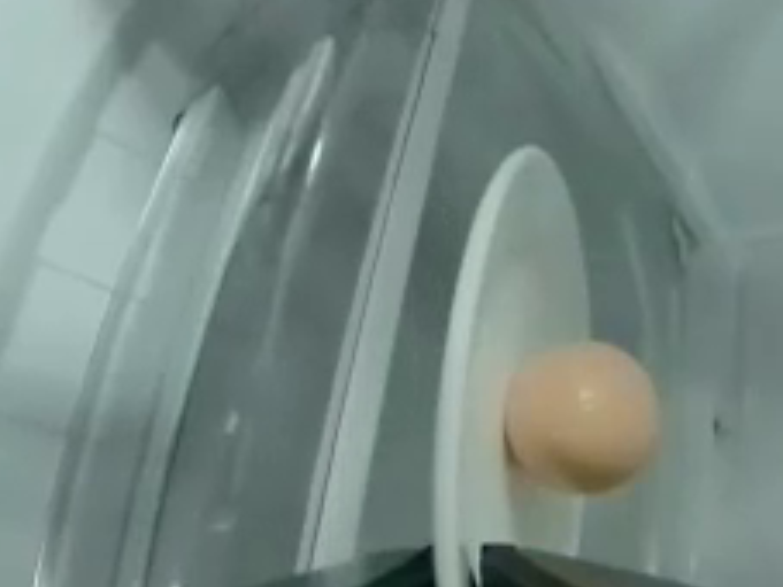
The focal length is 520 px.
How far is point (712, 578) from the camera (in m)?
0.286
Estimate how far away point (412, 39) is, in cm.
15.8
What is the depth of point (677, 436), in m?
0.322
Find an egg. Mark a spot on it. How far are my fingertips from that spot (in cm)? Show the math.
Where the fingertips would meet: at (440, 552), depth ≈ 10.7 cm
Egg: at (581, 405), depth ≈ 12.8 cm
Ahead = object depth − fingertip depth = 12.8 − 10.7 = 2.1 cm
Right of the fingertips ≈ 3.4 cm
Down from the fingertips ≈ -2.8 cm
Distance = √(ahead² + right² + down²) = √(2.1² + 3.4² + (-2.8)²) = 4.9 cm
